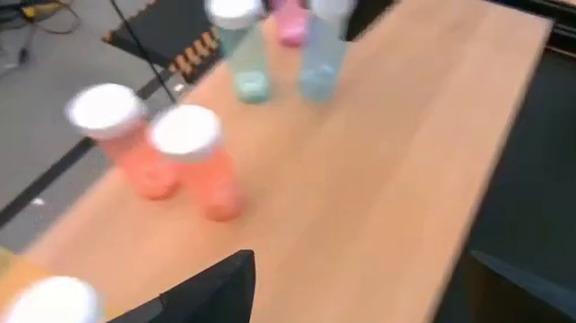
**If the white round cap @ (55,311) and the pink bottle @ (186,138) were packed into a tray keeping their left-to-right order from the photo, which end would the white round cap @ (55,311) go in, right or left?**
left

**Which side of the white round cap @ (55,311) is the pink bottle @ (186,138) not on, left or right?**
left

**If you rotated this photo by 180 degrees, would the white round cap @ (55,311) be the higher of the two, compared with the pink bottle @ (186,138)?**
yes

